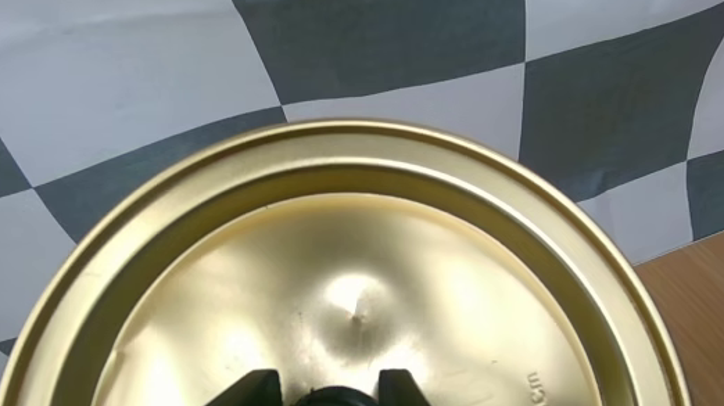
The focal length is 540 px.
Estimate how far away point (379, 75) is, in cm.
33.3
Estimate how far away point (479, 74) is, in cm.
34.1
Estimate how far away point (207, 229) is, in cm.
14.7
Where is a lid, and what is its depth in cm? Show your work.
Pixel: (333, 252)
Endpoints: (40, 300), (681, 372)
Span in the image = √((681 − 40)² + (372 − 300)²) = 645 px
Actual span ≈ 15.8 cm
Depth = focal length × actual span ÷ span in the image = 540 × 15.8 ÷ 645 = 13.2 cm
